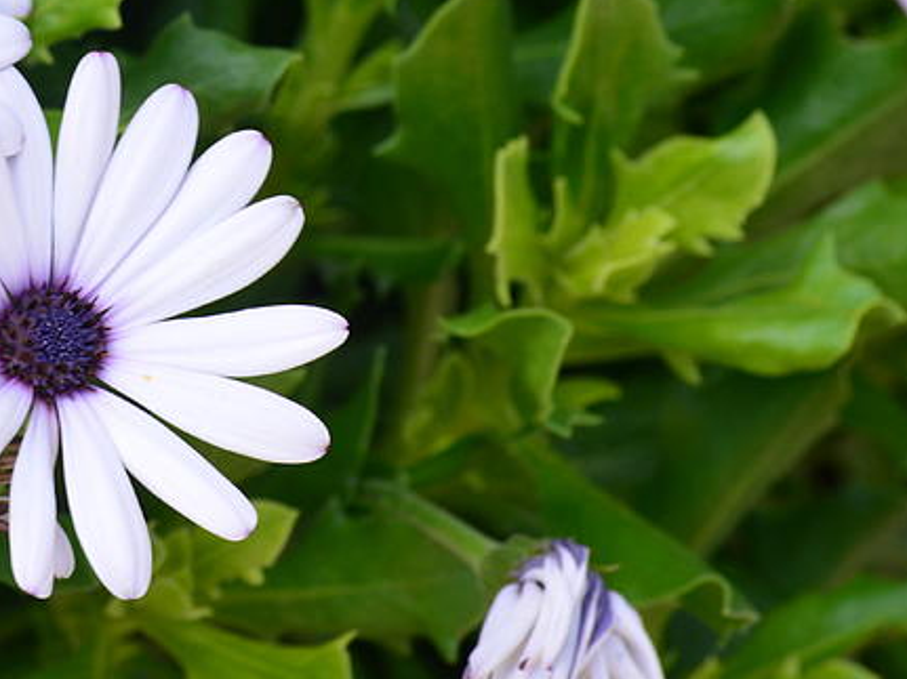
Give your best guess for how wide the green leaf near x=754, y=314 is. 17 millimeters
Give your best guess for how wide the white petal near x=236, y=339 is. 7 millimeters
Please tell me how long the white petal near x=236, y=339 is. 27 millimeters
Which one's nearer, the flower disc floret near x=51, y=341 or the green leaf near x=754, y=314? the flower disc floret
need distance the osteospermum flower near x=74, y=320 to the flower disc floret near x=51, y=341 4 millimeters
